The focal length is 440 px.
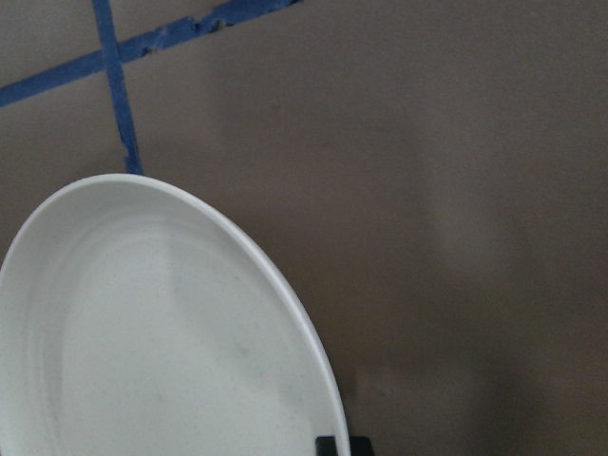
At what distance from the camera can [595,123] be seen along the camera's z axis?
14.0 centimetres

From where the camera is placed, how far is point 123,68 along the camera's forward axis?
0.206 m

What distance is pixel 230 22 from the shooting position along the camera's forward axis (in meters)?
0.182

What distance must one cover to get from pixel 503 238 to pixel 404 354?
59 mm

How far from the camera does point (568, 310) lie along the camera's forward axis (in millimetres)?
151

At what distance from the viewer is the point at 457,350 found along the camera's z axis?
167 millimetres

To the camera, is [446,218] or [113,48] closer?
[446,218]

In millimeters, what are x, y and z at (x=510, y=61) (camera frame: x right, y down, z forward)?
(69, -55, 147)

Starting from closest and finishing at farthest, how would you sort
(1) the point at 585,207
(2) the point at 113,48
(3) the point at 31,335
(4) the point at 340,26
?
(1) the point at 585,207 < (4) the point at 340,26 < (2) the point at 113,48 < (3) the point at 31,335

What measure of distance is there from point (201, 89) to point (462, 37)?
10.7cm

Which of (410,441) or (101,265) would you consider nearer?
(410,441)

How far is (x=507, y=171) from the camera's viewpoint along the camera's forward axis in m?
0.152

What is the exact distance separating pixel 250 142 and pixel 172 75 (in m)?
0.049

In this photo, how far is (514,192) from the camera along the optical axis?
152mm

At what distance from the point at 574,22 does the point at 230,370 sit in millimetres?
185

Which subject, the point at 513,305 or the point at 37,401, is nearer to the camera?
the point at 513,305

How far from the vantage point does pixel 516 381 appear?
16.1 centimetres

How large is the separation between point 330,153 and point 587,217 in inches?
3.64

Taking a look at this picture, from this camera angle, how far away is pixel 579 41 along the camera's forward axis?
0.454ft

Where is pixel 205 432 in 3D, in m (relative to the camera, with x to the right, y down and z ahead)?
(-0.047, 0.096, 0.205)

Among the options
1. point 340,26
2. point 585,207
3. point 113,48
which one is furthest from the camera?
point 113,48

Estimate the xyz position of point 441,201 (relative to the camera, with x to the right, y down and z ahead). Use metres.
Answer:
(0.050, -0.009, 0.162)

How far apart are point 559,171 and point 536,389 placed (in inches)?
3.10
